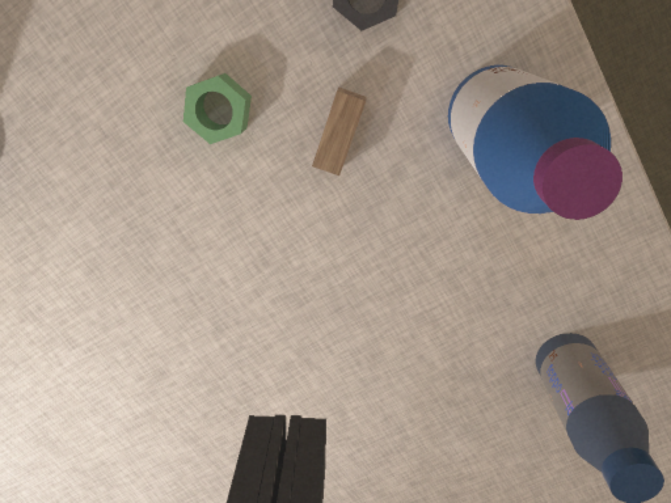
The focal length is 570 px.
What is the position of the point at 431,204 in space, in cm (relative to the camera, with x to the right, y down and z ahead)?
(6.8, -3.3, 40.2)

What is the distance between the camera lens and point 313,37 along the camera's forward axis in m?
0.363

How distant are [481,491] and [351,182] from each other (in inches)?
12.01

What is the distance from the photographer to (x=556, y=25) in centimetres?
35.2

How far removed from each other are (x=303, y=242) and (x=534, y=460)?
27.6 centimetres

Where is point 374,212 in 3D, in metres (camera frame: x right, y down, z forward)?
(0.028, -0.028, 0.407)

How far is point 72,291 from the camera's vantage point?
1.464 feet

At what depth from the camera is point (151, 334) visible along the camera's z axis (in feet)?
1.502

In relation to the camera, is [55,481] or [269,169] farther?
[55,481]

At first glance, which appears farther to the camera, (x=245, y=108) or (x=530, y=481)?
(x=530, y=481)

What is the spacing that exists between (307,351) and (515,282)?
17.1 centimetres

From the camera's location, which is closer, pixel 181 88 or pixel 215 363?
pixel 181 88

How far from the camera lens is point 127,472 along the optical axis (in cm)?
51.7

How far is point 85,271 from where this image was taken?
0.439 meters

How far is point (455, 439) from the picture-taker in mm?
481

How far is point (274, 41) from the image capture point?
14.39 inches

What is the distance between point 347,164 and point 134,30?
165 mm
